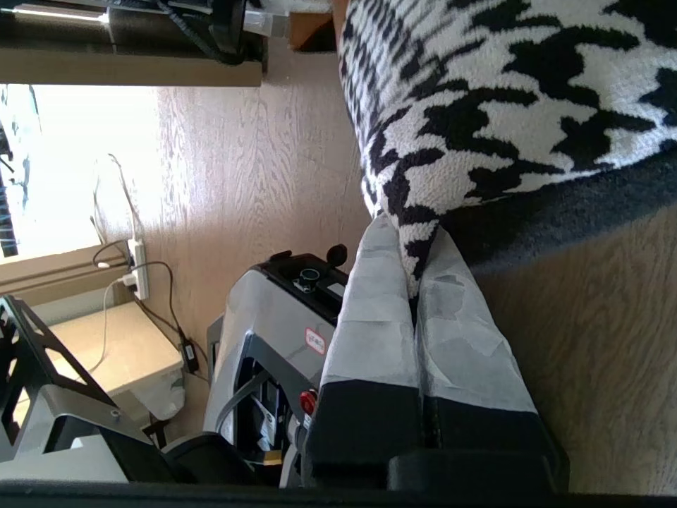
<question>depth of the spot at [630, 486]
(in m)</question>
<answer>Approx. 0.530 m</answer>
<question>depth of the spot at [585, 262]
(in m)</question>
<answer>Approx. 0.511 m</answer>
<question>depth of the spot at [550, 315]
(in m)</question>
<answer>Approx. 0.557 m</answer>
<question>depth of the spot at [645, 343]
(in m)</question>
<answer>Approx. 0.483 m</answer>
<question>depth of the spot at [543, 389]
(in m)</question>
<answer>Approx. 0.588 m</answer>
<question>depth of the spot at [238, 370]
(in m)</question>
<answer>Approx. 0.653 m</answer>
